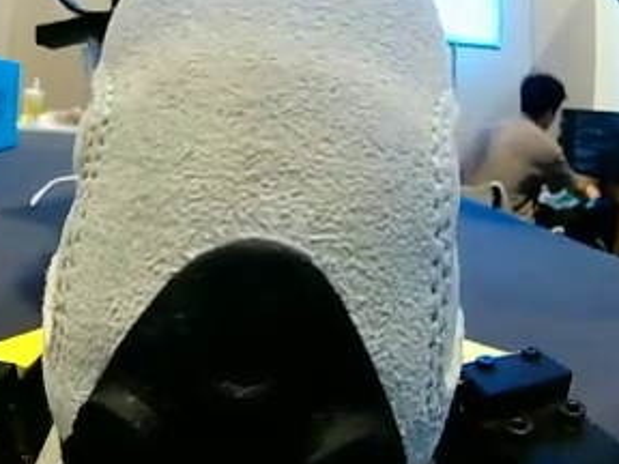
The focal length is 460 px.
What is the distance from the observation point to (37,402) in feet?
0.24

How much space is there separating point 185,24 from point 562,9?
10.092 ft

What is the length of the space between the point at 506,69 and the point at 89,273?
2525 millimetres

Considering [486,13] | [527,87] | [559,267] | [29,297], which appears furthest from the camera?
[527,87]

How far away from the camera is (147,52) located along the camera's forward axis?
0.210ft

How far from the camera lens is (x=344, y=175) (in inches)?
2.46

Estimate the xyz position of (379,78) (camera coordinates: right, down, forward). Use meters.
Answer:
(0.011, -0.023, 0.066)

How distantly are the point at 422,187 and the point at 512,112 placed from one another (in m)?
2.51

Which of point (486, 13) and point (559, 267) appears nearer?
point (559, 267)

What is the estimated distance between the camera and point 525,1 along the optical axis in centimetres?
216.0

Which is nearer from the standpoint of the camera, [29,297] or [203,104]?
[203,104]

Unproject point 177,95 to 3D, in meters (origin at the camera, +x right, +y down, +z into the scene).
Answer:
(-0.019, -0.020, 0.062)

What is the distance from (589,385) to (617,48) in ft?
10.72

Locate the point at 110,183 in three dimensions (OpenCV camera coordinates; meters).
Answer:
(-0.029, -0.007, 0.062)

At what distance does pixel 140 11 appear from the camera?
0.210ft

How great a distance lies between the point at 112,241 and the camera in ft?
0.20

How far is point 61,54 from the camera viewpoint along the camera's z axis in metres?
2.19

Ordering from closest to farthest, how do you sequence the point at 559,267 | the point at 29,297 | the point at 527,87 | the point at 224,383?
the point at 224,383
the point at 29,297
the point at 559,267
the point at 527,87

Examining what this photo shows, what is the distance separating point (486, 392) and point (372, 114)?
5.2 cm

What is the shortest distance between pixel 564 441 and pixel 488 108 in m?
2.36

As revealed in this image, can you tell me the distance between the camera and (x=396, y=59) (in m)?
0.07

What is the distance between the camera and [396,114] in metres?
0.07

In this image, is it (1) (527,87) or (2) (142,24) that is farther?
(1) (527,87)
